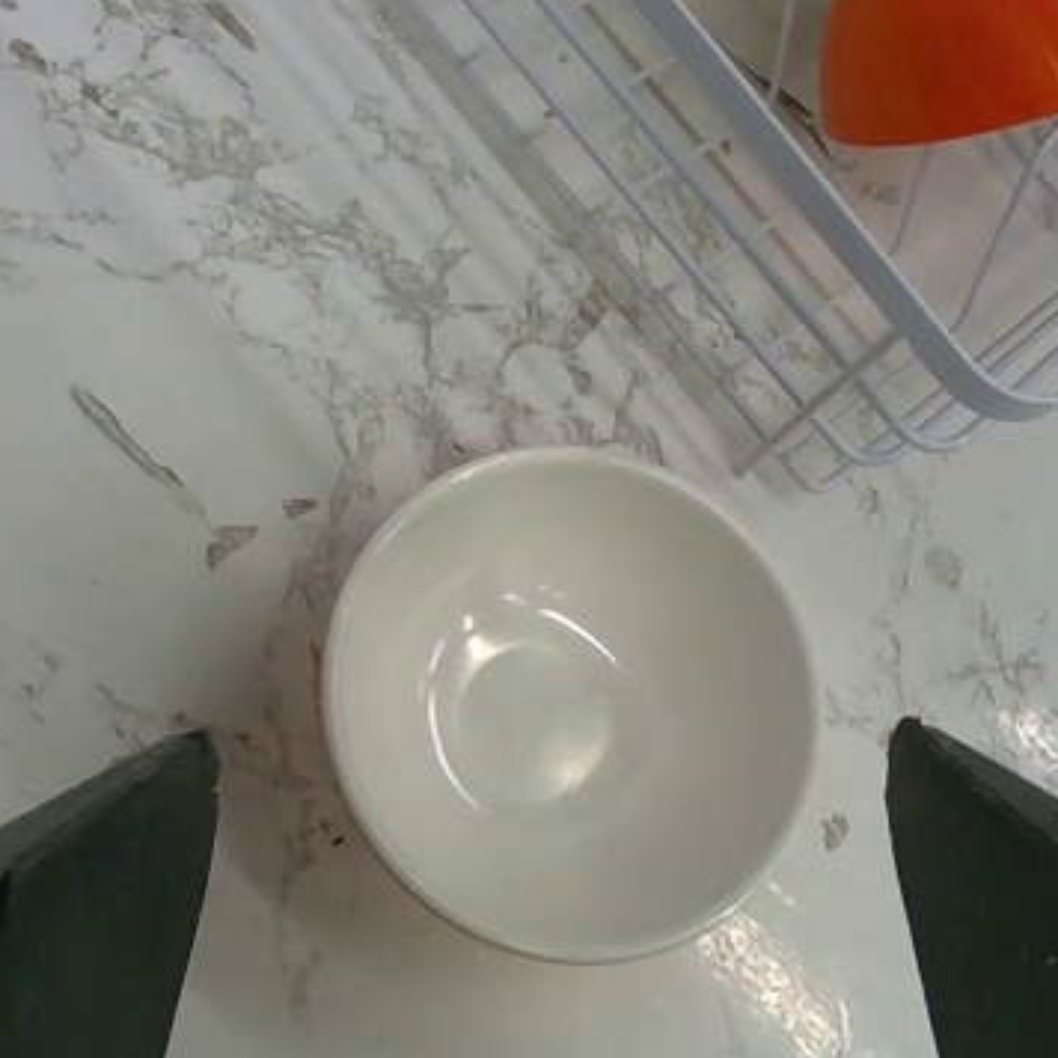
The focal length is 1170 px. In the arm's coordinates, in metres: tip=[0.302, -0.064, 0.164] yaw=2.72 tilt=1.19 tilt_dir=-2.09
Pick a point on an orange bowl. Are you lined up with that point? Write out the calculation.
Orange bowl: at (982, 13)
Where the gripper would land if lowered straight down: (430, 852)
Error right in the image: about 0.125 m
Error up in the image: about 0.204 m
Image right, in the arm's axes = (cos(yaw), sin(yaw)) = (cos(2.72), sin(2.72)) = (-0.912, 0.409)
Image up, in the arm's axes = (-sin(yaw), cos(yaw)) = (-0.409, -0.912)
Move = error right * image right + error up * image up = 0.125 * (-0.912, 0.409) + 0.204 * (-0.409, -0.912) = (-0.197, -0.135) m
Goal = tip + move = (0.302, -0.064) + (-0.197, -0.135) = (0.105, -0.199) m
Distance to move = sqrt((-0.197)^2 + (-0.135)^2) = 0.239 m
Lined up (within 0.02 m)? 0.239 >= 0.02, so no
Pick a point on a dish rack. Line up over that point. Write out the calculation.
Dish rack: at (949, 340)
Where the gripper would land if lowered straight down: (430, 852)
Error right in the image: about 0.093 m
Error up in the image: about 0.096 m
Image right, in the arm's axes = (cos(yaw), sin(yaw)) = (cos(2.72), sin(2.72)) = (-0.912, 0.409)
Image up, in the arm's axes = (-sin(yaw), cos(yaw)) = (-0.409, -0.912)
Move = error right * image right + error up * image up = 0.093 * (-0.912, 0.409) + 0.096 * (-0.409, -0.912) = (-0.124, -0.050) m
Goal = tip + move = (0.302, -0.064) + (-0.124, -0.050) = (0.178, -0.114) m
Distance to move = sqrt((-0.124)^2 + (-0.050)^2) = 0.134 m
Lined up before moving (within 0.02 m)? 0.134 >= 0.02, so no
